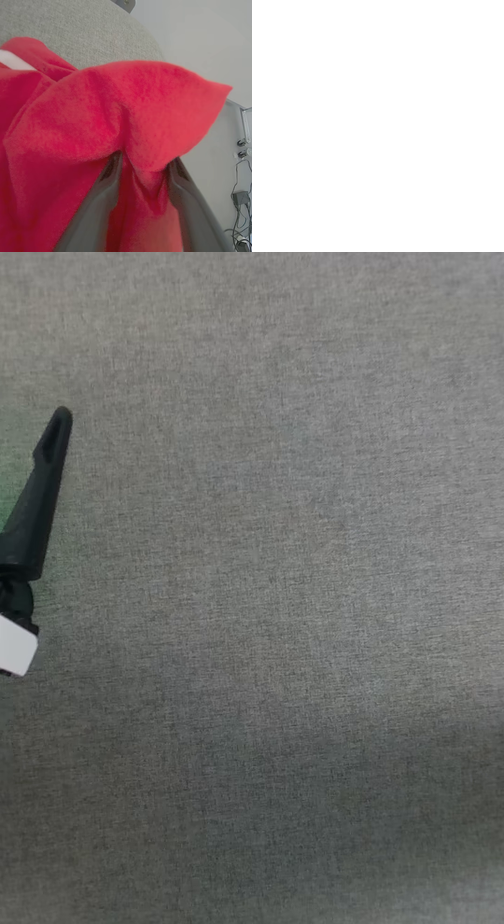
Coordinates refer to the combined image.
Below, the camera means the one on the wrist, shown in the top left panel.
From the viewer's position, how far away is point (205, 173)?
69.0 cm

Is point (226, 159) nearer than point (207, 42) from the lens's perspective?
No

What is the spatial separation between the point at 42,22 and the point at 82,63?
0.189 feet

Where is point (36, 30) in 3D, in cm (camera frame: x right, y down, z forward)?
(-9.3, -10.0, 19.3)

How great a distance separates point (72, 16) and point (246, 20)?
1.550 feet

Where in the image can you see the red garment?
(21, 139)

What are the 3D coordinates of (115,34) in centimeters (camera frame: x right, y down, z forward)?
(-1.5, -13.4, 26.4)

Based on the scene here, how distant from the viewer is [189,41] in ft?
1.72

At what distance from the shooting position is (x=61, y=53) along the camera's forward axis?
199 millimetres

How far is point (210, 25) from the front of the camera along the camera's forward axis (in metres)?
0.47

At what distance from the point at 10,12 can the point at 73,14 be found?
0.246 feet

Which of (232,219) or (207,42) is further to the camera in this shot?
(232,219)

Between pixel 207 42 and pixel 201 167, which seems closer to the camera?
pixel 207 42

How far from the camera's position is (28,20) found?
0.638 feet

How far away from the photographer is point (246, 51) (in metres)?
0.55

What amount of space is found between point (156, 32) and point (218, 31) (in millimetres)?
178

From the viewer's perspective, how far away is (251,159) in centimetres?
83.7

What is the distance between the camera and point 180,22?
47.1 cm
